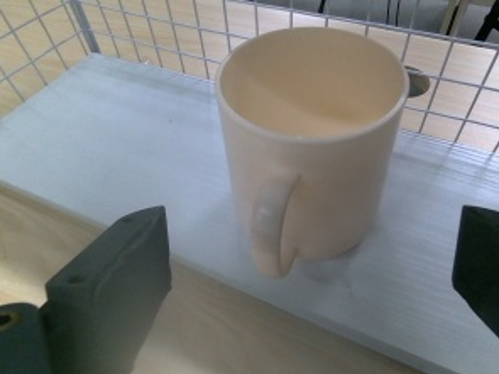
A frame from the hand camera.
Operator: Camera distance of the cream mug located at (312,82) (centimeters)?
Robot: ~19.6cm.
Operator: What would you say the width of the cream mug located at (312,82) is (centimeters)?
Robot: ~7.0cm.
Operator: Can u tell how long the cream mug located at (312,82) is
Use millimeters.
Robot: ~113mm.
